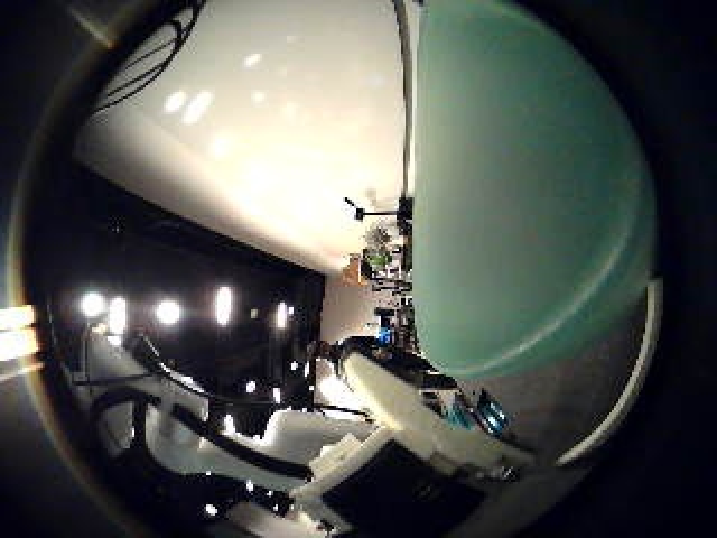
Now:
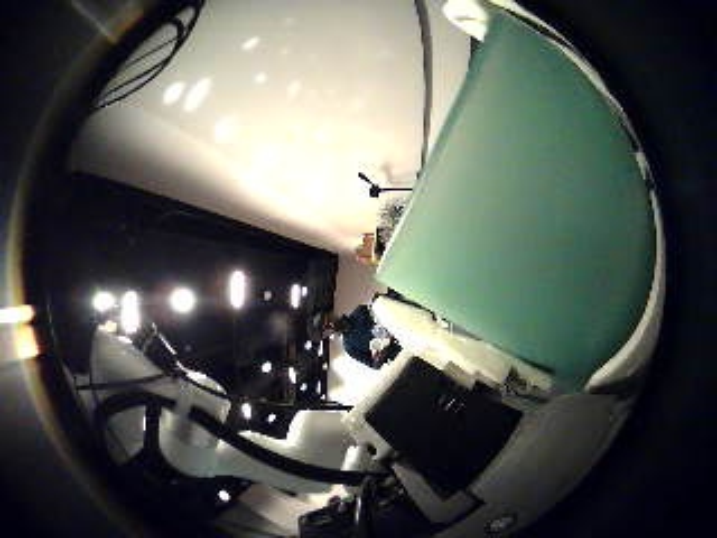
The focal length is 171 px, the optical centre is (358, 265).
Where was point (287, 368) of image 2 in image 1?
[272, 388]
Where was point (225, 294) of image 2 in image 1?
[211, 309]
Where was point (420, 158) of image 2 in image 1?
[400, 184]
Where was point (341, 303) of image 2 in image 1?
[327, 325]
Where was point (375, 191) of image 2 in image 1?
[360, 214]
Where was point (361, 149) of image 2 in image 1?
[347, 174]
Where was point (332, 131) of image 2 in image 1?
[321, 157]
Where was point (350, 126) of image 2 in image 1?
[337, 153]
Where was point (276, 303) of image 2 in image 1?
[262, 322]
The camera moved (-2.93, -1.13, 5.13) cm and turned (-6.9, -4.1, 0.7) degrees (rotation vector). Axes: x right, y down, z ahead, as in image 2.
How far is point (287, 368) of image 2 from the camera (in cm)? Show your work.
In image 1: (272, 388)
Lens distortion: too large to triangulate
Depth by eye ≈ 406.5 cm
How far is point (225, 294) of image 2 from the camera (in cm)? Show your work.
In image 1: (211, 309)
Lens distortion: too large to triangulate
Depth by eye ≈ 255.4 cm
